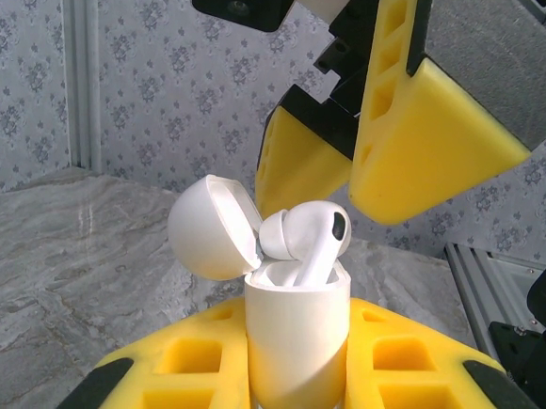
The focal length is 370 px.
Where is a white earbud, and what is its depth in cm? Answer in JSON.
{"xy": [310, 234], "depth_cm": 7.8}
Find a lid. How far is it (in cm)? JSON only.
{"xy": [214, 225], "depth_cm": 6.7}
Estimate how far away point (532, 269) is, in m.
0.62
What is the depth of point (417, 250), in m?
0.69
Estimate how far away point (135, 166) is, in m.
0.76
